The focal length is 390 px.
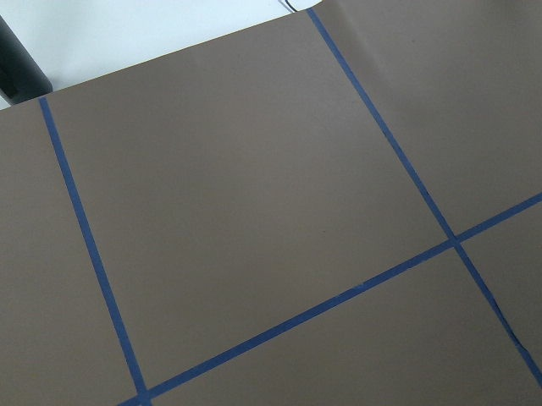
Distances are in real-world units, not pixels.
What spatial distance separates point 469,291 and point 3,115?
623 mm

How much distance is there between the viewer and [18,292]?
1.437 feet

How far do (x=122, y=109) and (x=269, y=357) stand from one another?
14.31 inches

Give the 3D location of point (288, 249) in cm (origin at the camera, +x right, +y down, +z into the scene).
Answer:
(2.0, 5.4, 47.3)

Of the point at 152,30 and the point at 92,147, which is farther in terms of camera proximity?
the point at 152,30

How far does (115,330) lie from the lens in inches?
16.96

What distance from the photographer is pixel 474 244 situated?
48.6 centimetres

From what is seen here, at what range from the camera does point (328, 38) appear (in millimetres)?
580

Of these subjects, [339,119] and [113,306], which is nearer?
[113,306]

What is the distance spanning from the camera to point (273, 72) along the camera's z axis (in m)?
0.555

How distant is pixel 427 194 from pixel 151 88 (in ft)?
1.285

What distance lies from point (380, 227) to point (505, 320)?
17.9 centimetres

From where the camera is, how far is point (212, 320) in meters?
0.441

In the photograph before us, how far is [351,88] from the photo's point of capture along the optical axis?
55.4 centimetres

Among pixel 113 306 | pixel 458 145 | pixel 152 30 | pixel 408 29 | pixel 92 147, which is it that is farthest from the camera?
pixel 152 30

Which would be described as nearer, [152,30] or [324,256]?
[324,256]

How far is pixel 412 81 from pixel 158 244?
41.4cm

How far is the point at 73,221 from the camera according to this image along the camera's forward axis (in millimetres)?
468

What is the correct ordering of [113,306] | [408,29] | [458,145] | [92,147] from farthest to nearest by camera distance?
[408,29], [458,145], [92,147], [113,306]

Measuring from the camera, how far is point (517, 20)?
615 mm

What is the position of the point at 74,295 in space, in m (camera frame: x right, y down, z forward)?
(-0.220, 0.101, 0.440)

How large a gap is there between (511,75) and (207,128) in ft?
1.482

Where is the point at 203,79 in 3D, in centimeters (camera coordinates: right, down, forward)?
(-9.4, -17.3, 54.3)
